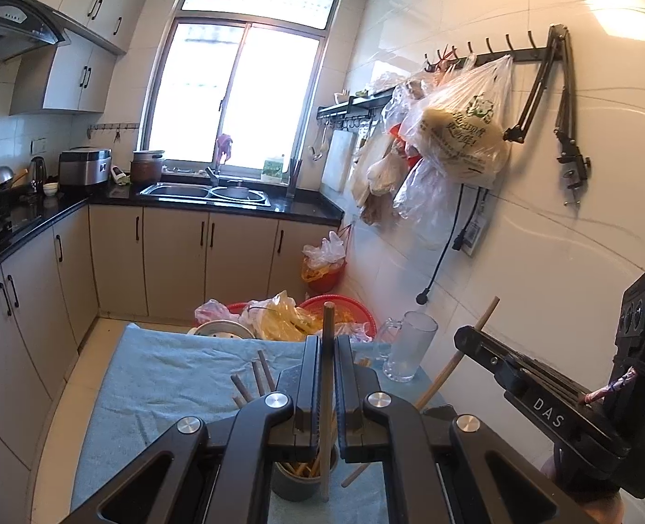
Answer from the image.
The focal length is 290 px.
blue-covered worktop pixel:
(168, 378)
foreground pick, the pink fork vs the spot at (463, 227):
Can't see any pink fork
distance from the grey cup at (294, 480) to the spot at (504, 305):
56.8 cm
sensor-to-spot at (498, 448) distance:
5.0 cm
